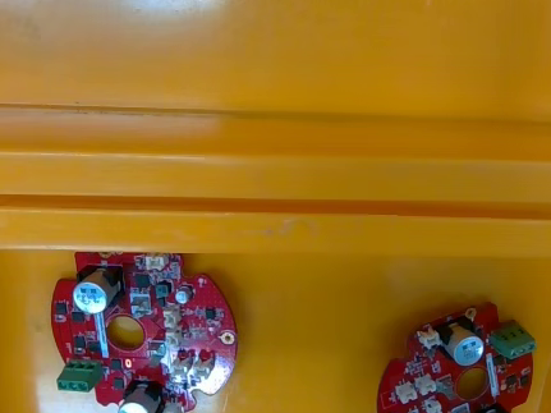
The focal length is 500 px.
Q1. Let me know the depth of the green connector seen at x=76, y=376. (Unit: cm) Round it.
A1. 24 cm or so.

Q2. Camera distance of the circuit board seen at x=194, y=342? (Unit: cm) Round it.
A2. The circuit board seen at x=194, y=342 sits about 24 cm away.

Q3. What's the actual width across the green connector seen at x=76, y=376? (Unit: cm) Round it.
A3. Looks like 2 cm.

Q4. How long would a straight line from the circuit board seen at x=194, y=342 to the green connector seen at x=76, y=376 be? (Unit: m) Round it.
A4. That's roughly 0.06 m.

